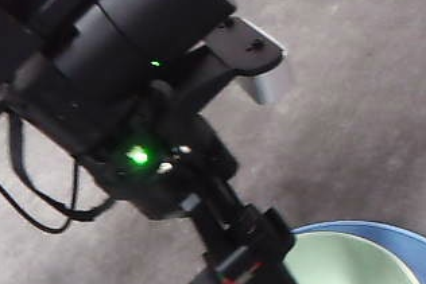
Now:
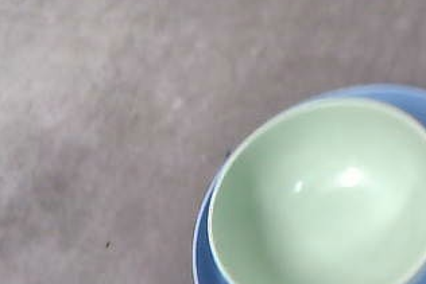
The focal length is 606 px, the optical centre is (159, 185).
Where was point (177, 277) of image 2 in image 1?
out of view
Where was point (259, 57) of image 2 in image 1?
[258, 175]
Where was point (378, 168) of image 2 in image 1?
out of view
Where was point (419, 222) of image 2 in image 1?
out of view
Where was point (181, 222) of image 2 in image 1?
out of view
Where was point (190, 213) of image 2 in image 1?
out of view
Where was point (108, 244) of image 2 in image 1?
out of view
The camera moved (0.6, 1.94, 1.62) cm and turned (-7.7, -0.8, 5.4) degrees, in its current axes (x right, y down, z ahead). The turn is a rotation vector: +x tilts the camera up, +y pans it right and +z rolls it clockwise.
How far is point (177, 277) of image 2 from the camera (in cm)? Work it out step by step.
In image 1: out of view, so can't triangulate
Depth: about 44.0 cm
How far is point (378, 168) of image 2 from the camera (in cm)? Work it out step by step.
In image 1: out of view, so can't triangulate
Depth: about 38.5 cm
